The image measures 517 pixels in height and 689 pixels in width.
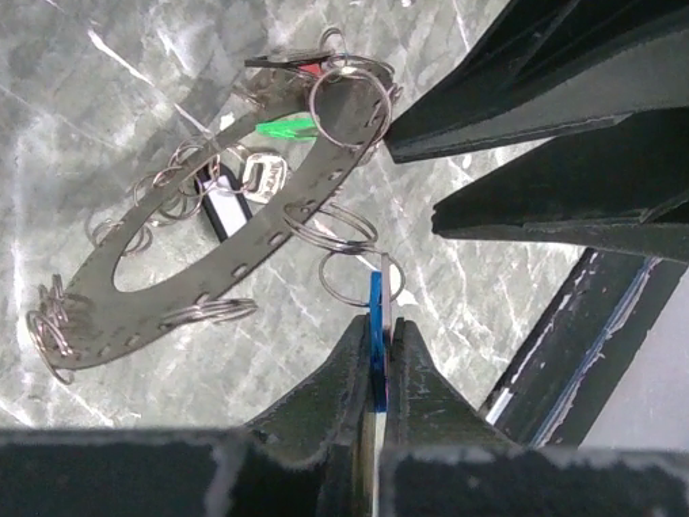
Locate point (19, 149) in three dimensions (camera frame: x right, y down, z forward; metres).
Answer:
(-0.123, -0.041, 0.238)

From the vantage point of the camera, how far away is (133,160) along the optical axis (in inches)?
10.12

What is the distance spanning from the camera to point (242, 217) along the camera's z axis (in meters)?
0.280

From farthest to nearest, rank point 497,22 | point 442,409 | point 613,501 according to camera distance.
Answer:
1. point 497,22
2. point 442,409
3. point 613,501

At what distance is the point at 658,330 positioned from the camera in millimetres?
482

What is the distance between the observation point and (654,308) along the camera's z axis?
18.44 inches

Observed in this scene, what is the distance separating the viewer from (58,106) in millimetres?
240

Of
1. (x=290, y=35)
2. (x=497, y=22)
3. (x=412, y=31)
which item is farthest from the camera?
(x=412, y=31)

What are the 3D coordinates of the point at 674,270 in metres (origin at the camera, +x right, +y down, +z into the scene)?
(0.282, 0.010, 0.468)

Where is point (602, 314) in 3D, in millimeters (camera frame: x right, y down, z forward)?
(204, 44, 440)

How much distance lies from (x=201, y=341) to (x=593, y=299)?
29.3 cm

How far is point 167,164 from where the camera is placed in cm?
26.4

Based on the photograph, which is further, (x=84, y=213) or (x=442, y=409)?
(x=84, y=213)

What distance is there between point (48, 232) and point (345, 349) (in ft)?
0.589

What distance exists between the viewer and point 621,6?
0.124m

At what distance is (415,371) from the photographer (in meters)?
0.103

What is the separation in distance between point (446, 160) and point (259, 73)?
4.72 inches

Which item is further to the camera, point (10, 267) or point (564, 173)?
point (10, 267)

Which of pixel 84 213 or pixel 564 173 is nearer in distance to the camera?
pixel 564 173

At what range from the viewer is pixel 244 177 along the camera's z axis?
0.277 metres

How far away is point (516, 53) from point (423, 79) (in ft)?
0.578

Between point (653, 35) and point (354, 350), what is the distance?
79 millimetres

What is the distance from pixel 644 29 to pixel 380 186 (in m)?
0.221
